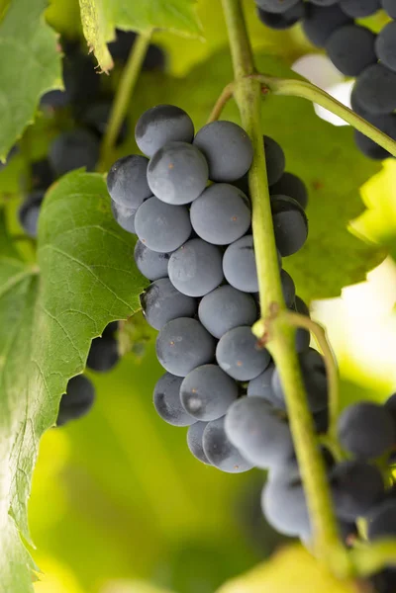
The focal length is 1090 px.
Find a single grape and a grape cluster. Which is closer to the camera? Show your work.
Single grape: pixel (258, 432), depth ≈ 22.9 cm
Grape cluster: pixel (214, 283), depth ≈ 26.7 cm
Depths: 22.9 < 26.7
Answer: single grape
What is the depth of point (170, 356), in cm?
26.7
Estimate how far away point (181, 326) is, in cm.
26.9
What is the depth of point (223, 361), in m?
0.255
